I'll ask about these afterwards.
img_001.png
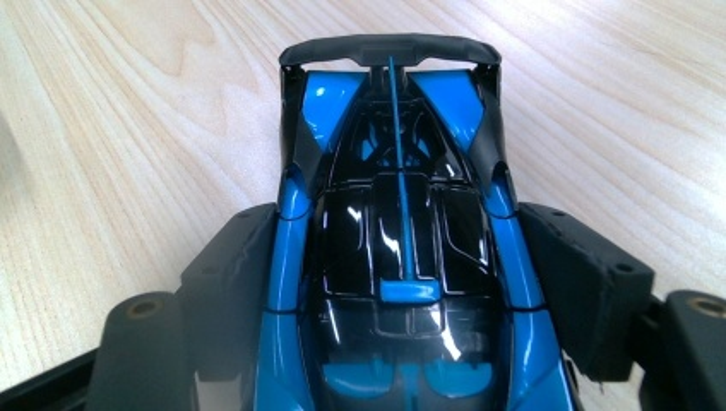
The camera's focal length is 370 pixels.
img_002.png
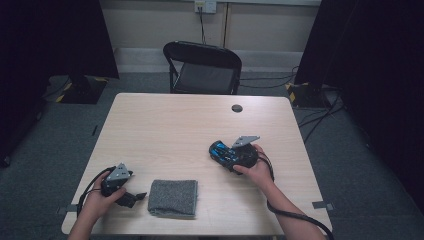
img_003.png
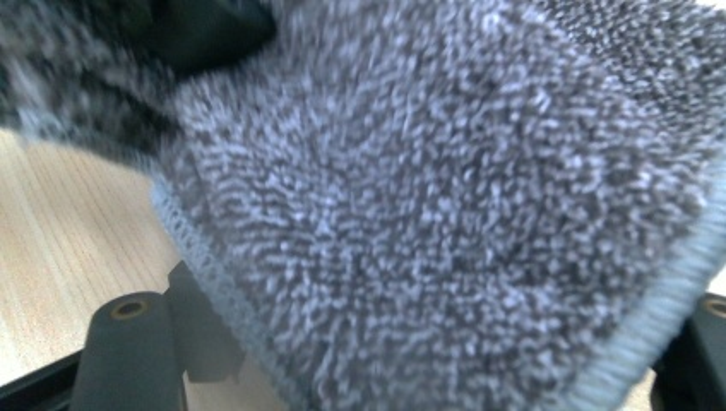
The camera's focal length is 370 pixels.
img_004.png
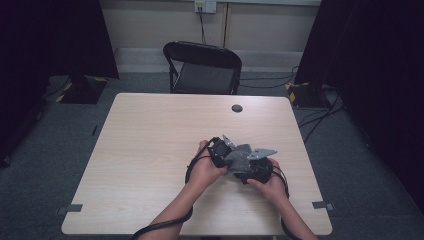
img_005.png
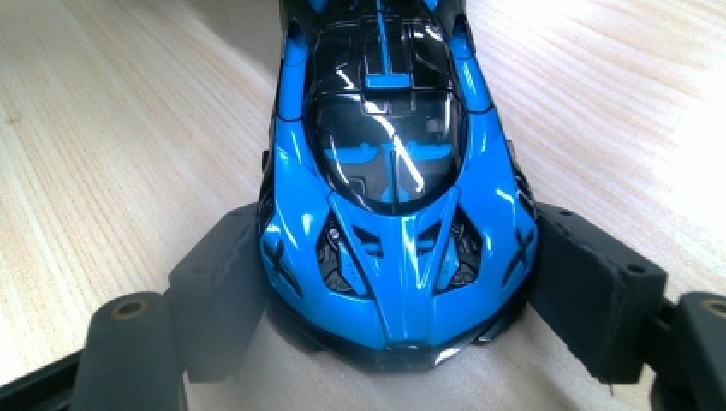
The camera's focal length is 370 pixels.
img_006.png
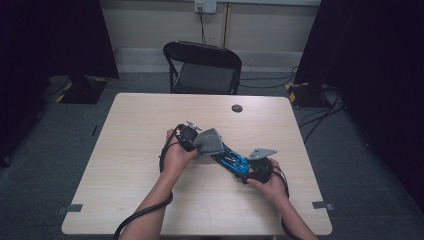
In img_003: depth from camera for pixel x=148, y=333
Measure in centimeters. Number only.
6.3
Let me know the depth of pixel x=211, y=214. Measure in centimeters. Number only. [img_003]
5.9
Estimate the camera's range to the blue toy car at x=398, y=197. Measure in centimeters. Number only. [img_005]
8.0
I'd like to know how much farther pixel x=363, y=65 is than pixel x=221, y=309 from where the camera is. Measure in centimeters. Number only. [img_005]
2.4
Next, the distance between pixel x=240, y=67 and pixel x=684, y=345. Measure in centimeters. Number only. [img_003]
9.4
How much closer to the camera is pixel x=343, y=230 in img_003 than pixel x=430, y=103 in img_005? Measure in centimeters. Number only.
2.4
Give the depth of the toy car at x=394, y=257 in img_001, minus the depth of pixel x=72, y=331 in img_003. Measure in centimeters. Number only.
-2.2
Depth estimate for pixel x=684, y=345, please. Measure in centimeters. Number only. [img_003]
6.5
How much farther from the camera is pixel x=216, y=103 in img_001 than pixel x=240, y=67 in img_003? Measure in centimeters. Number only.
8.2
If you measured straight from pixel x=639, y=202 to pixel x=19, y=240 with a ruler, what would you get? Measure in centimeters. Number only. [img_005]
19.4
